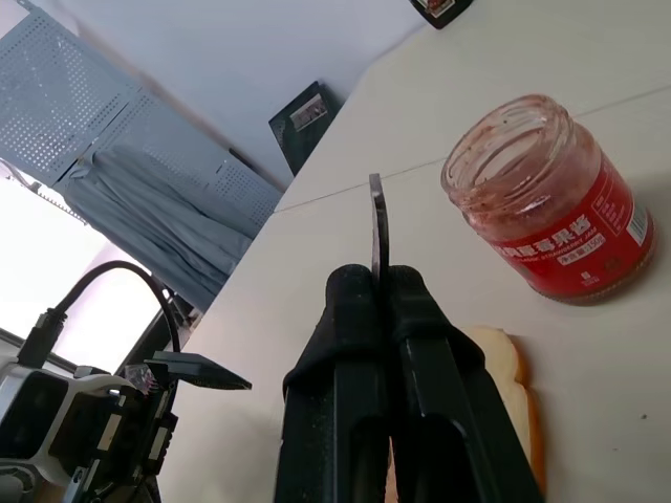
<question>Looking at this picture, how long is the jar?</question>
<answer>0.092 m</answer>
